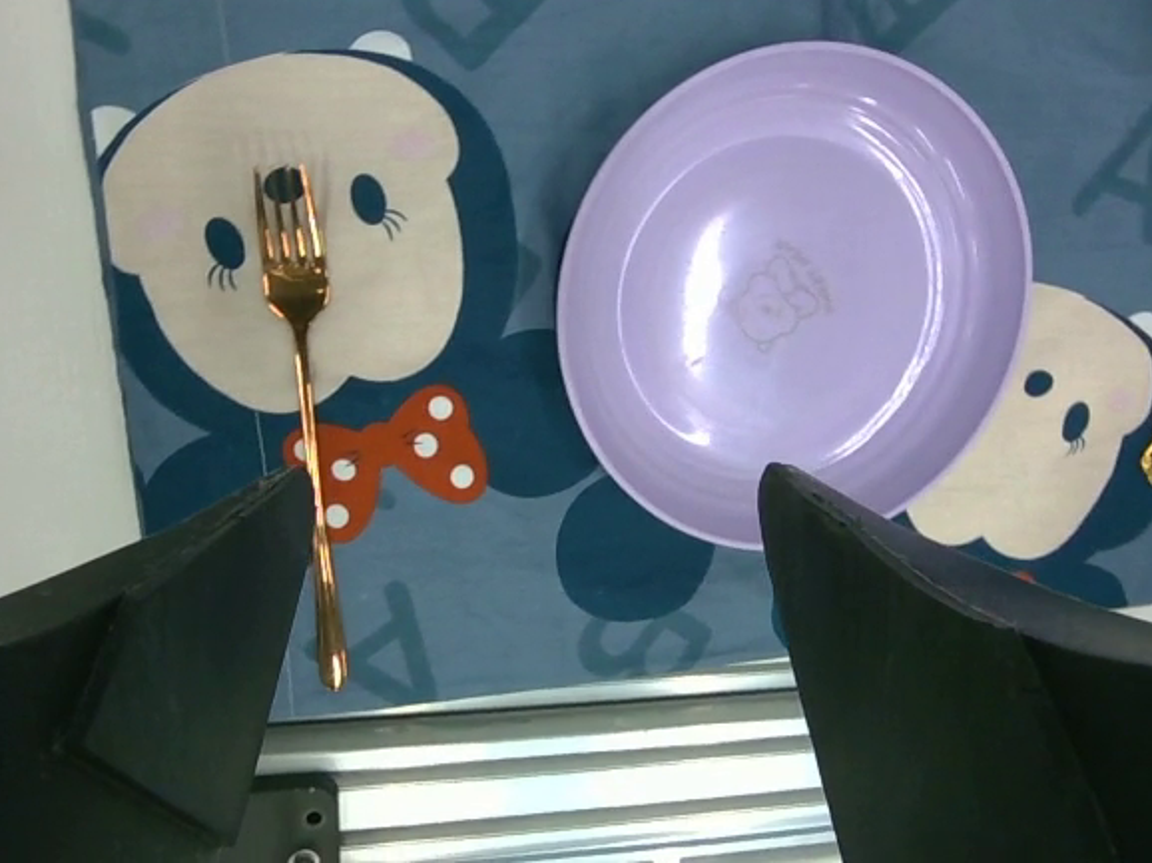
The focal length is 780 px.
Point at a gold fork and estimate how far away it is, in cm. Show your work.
Position in the image: (293, 264)
Edge pixels: (281, 169), (345, 679)
Size in pixels = √((345 - 281)² + (679 - 169)²) = 514 px
True size ≈ 20.8 cm
Distance = focal length · true size / size in pixels = 780 · 20.8 / 514 = 31.6 cm
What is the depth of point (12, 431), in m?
0.291
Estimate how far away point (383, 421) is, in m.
0.310
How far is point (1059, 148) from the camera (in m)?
0.339
